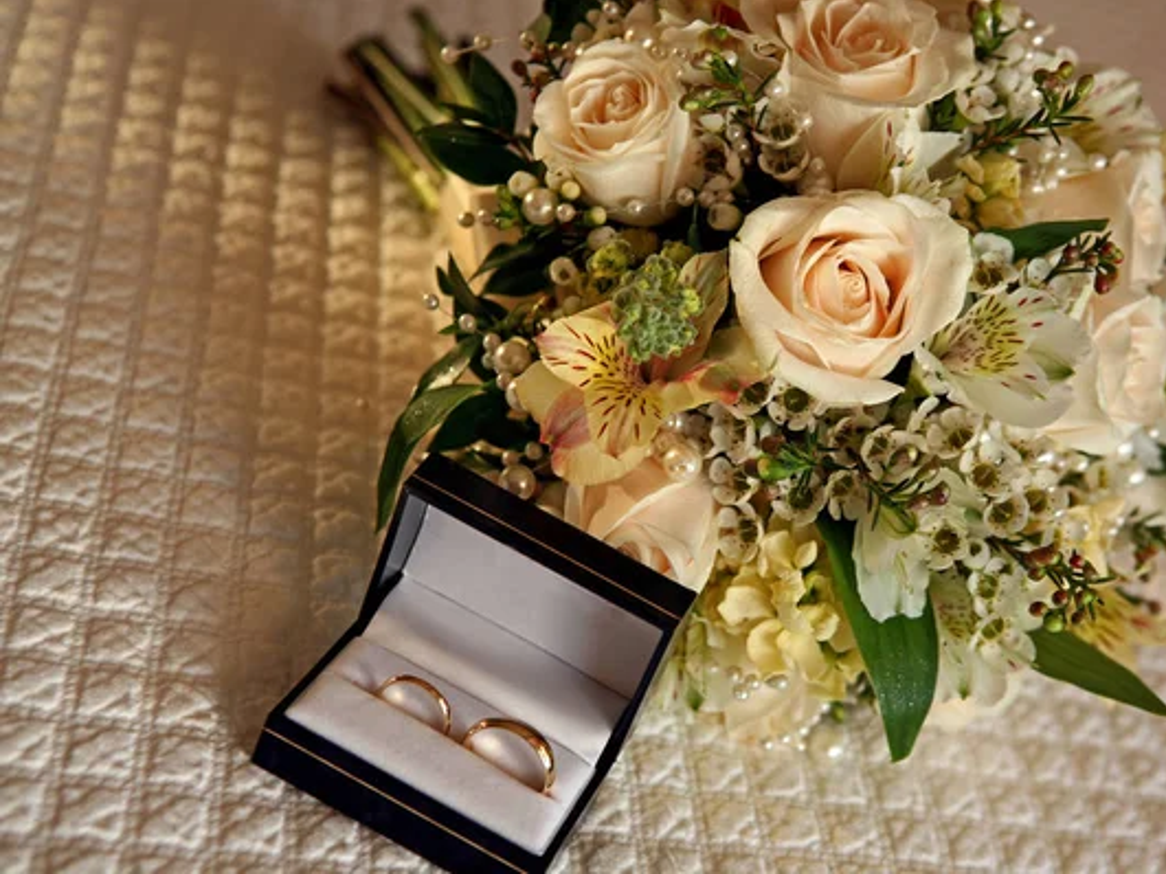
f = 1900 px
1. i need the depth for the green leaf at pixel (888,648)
approximately 490 mm
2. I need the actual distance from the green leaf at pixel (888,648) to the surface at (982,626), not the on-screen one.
approximately 27 mm
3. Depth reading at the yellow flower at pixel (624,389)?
approximately 470 mm
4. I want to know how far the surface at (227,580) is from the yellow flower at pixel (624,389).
approximately 136 mm
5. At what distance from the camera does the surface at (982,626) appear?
approximately 496 mm
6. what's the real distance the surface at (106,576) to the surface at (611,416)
approximately 152 mm
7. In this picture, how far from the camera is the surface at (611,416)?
approximately 464 mm
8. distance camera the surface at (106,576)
approximately 513 mm
